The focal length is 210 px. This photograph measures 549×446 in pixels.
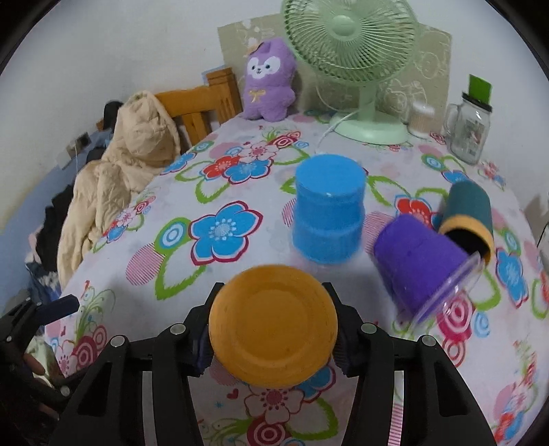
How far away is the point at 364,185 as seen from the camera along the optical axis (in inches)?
5.28

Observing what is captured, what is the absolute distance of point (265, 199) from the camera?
0.259 m

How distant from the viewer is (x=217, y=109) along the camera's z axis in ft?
1.762

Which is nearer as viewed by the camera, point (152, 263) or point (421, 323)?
point (421, 323)

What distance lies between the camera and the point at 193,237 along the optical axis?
233 mm

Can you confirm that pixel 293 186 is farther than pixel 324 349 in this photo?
Yes

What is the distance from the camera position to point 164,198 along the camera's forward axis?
0.299 metres

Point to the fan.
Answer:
[353, 45]

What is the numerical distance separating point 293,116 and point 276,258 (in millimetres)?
401

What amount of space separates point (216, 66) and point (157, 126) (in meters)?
0.276

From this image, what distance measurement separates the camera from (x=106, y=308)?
0.180 m

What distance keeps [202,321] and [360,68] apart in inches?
13.91

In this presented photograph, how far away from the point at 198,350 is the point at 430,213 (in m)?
0.274

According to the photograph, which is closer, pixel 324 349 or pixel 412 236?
pixel 324 349

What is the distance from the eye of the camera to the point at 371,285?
16.6 centimetres

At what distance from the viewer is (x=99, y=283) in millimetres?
205

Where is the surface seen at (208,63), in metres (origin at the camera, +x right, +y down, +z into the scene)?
(-0.196, -0.519, 0.460)

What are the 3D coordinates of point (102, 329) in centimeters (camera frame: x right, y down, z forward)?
(-19.2, 10.6, 16.3)
